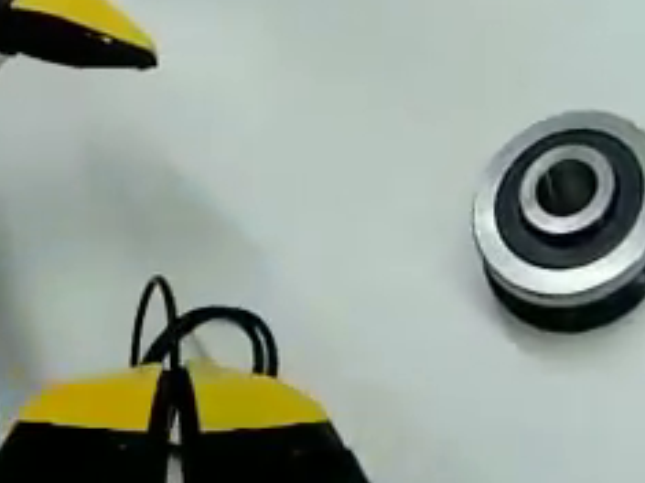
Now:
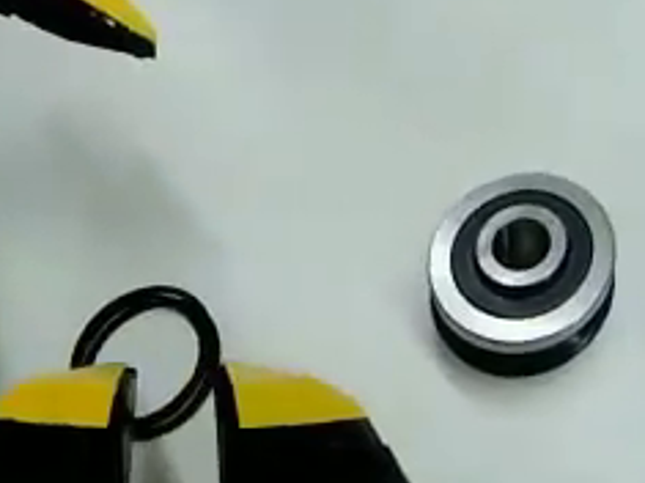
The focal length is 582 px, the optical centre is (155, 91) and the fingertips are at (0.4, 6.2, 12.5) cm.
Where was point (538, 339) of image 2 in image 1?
[596, 287]
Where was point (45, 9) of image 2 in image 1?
[45, 41]
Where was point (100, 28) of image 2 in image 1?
[98, 48]
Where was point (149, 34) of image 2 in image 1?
[149, 45]
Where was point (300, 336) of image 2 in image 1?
[353, 323]
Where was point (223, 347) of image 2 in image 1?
[279, 347]
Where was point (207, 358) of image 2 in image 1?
[265, 359]
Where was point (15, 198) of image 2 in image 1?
[54, 232]
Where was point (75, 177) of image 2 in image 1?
[110, 202]
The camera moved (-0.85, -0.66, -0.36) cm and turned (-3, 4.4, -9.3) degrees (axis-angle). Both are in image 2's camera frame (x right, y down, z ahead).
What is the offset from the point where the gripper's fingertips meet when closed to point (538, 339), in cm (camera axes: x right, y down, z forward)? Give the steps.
Match in image 1: (596, 287)
Lens distortion: significant, but it mostly cancels in the depth
Corrected for the turn = (596, 287) rotated by (3, -4.4, 9.3) degrees = (491, 305)
Parallax in x = 491 - 538 = -47 px
Pixels from centre = 491 - 155 = 336 px
Depth = (focal length * move right - pixels from centre * move ahead) / parallax = (582 * (-0.85) - 336 * (-0.36)) / (-47) = (-494.7 - (-120.96)) / (-47) = -373.74 / (-47) = 8.0 cm
Right of the camera ≈ 6.8 cm
Down from the camera ≈ 4.4 cm
From the fingertips = (right, down, depth) - fingertips = (6.8, 4.4, 8.0) - (0.4, 6.2, 12.5) = (6.4, -1.8, -4.5) cm
If I closed now, would that point be between the fingertips? no
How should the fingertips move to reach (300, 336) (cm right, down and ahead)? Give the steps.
Match in image 1: (353, 323)
Lens distortion: significant, but it mostly cancels in the depth
Corrected for the turn = (353, 323) rotated by (3, -4.4, 9.3) degrees = (265, 308)
Parallax in x = 265 - 300 = -35 px
Pixels from centre = 265 - 155 = 110 px
Depth = (focal length * move right - pixels from centre * move ahead) / parallax = (582 * (-0.85) - 110 * (-0.36)) / (-35) = (-494.7 - (-39.6)) / (-35) = -455.1 / (-35) = 13.0 cm
Right of the camera ≈ 3.5 cm
Down from the camera ≈ 6.0 cm
From the fingertips = (right, down, depth) - fingertips = (3.5, 6.0, 13.0) - (0.4, 6.2, 12.5) = (3.1, -0.2, 0.5) cm
If I closed now, would that point be between the fingertips? maybe
